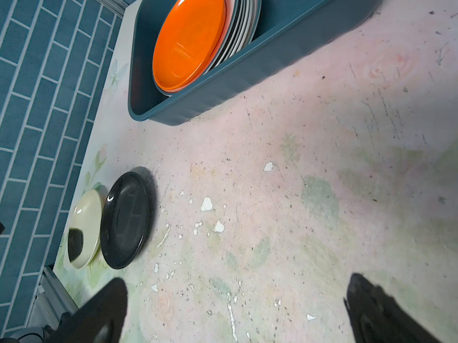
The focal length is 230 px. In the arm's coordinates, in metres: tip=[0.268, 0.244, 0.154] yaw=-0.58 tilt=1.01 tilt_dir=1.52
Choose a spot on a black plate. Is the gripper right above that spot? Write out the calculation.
Black plate: at (127, 214)
Where the gripper would land: (331, 266)
Error right in the image ≈ -0.331 m
Error up in the image ≈ 0.066 m
Image right, in the arm's axes = (cos(yaw), sin(yaw)) = (cos(-0.58), sin(-0.58)) = (0.836, -0.548)
Image up, in the arm's axes = (-sin(yaw), cos(yaw)) = (0.548, 0.836)
Move = error right × image right + error up × image up = -0.331 × (0.836, -0.548) + 0.066 × (0.548, 0.836) = (-0.241, 0.237) m
Target = tip + move = (0.268, 0.244) + (-0.241, 0.237) = (0.027, 0.481) m
Distance to move = √((-0.241)² + 0.237²) = 0.338 m
Lined up (within 0.02 m)? 0.338 ≥ 0.02, so no
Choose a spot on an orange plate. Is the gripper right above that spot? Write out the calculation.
Orange plate: at (192, 27)
Where the gripper would land: (331, 266)
Error right in the image ≈ -0.133 m
Error up in the image ≈ 0.296 m
Image right, in the arm's axes = (cos(yaw), sin(yaw)) = (cos(-0.58), sin(-0.58)) = (0.836, -0.548)
Image up, in the arm's axes = (-sin(yaw), cos(yaw)) = (0.548, 0.836)
Move = error right × image right + error up × image up = -0.133 × (0.836, -0.548) + 0.296 × (0.548, 0.836) = (0.051, 0.320) m
Target = tip + move = (0.268, 0.244) + (0.051, 0.320) = (0.319, 0.564) m
Distance to move = √(0.051² + 0.320²) = 0.324 m
Lined up (within 0.02 m)? 0.324 ≥ 0.02, so no
